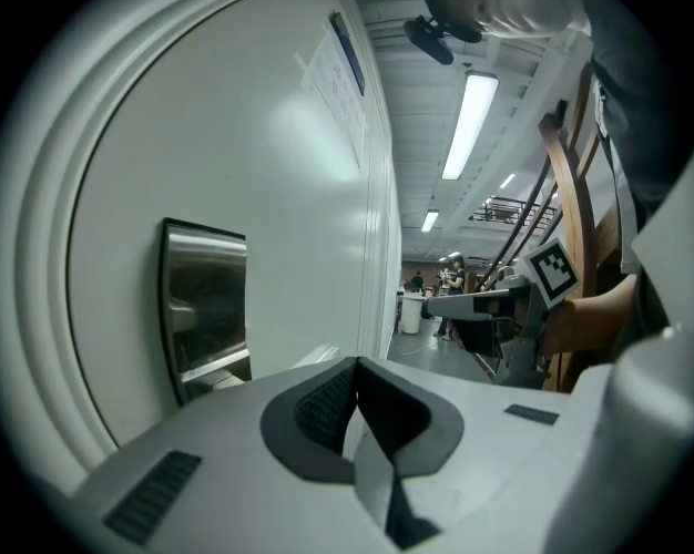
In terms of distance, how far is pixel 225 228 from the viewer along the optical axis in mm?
122

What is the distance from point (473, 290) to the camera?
7.271 feet

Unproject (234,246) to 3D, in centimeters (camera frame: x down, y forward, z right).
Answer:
(-2.6, 12.7, -9.6)

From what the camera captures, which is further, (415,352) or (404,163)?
(415,352)

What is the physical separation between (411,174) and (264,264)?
2.58 m

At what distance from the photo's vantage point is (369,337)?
768mm

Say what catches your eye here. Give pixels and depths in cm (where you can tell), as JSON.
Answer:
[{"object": "lock plate", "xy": [206, 309], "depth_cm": 10.3}, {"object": "hall", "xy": [449, 278]}]

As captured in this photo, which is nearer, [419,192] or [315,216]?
[315,216]

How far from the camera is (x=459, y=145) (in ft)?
3.31

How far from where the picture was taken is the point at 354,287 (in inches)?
19.18

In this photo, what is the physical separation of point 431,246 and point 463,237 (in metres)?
0.81

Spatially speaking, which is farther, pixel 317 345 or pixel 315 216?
pixel 317 345

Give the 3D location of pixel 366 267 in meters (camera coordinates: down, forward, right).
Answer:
(-0.034, 0.602, 0.070)

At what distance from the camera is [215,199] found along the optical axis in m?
0.11

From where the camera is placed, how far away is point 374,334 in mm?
863

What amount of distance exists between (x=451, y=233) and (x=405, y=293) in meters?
1.95

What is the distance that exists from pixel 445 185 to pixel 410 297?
2.02 m

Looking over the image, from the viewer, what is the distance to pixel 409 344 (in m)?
2.51
